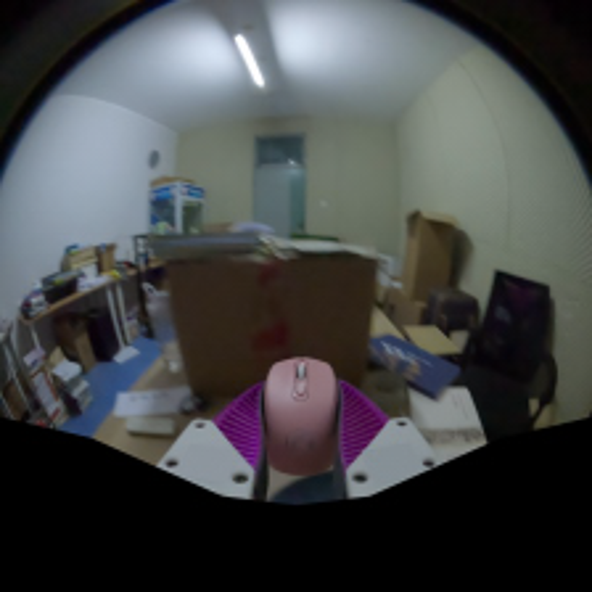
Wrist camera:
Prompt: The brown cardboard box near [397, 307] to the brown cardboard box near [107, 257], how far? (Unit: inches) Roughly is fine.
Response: 125

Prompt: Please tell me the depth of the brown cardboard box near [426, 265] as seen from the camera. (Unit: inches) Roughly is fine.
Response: 72

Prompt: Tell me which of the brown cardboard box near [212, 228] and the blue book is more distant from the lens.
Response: brown cardboard box

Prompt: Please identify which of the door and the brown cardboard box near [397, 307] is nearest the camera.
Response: brown cardboard box

